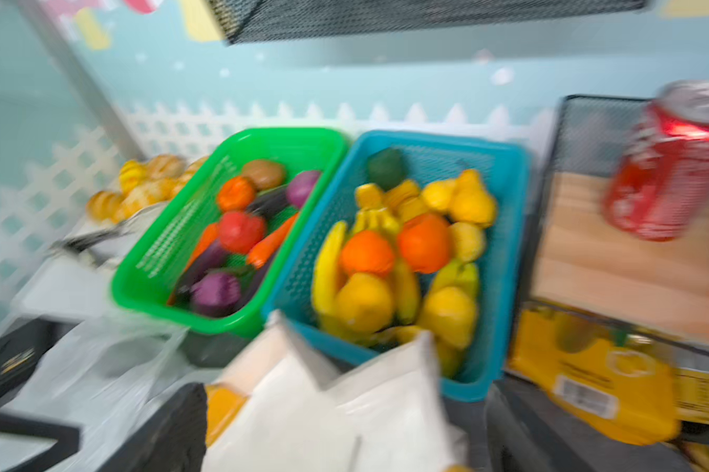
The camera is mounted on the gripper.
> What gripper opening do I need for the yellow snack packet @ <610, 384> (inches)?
2.9 in
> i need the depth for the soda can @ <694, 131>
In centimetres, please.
23.9 cm
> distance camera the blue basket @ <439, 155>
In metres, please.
0.566 m
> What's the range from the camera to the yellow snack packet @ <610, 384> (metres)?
0.319 m
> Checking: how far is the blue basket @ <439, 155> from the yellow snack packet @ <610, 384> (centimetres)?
34.8 cm
